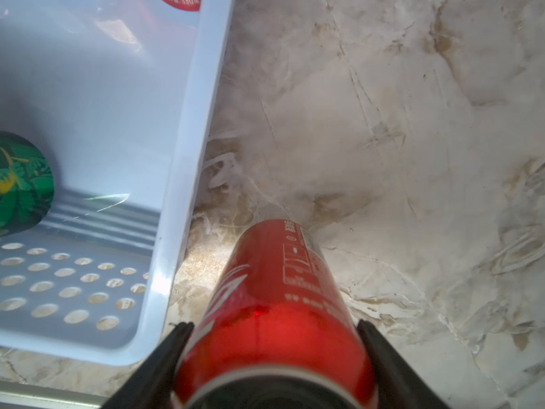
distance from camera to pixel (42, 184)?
approx. 6.1 inches
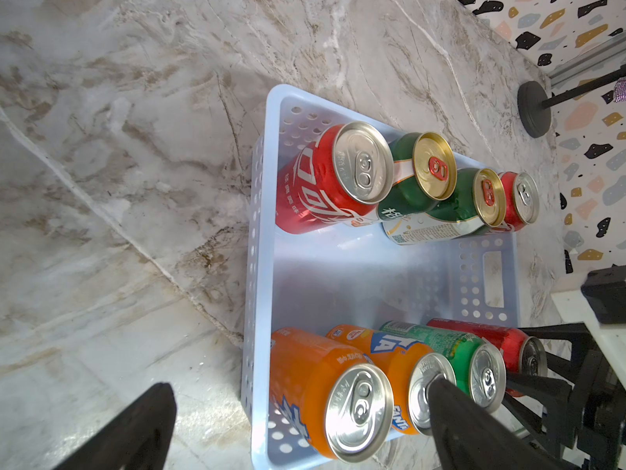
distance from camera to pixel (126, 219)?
approx. 8.0 inches
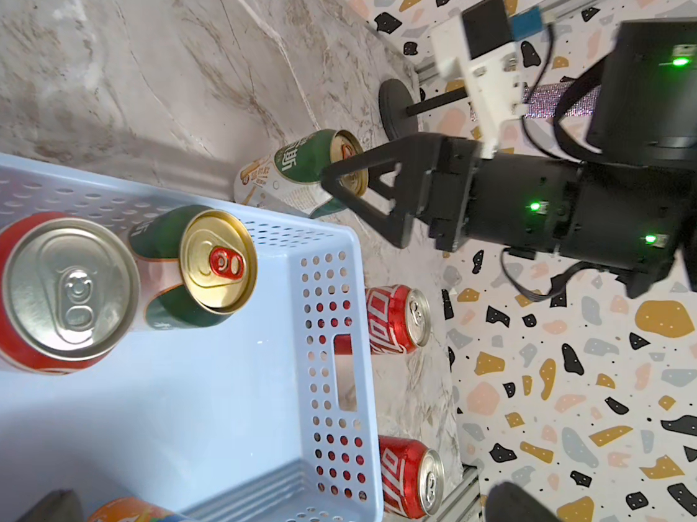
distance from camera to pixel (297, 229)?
approx. 13.6 inches
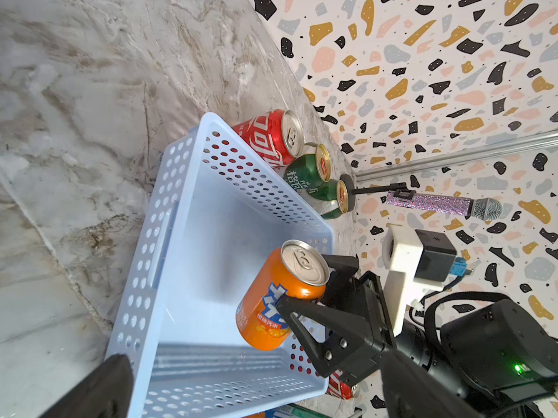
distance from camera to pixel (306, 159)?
approx. 14.4 inches
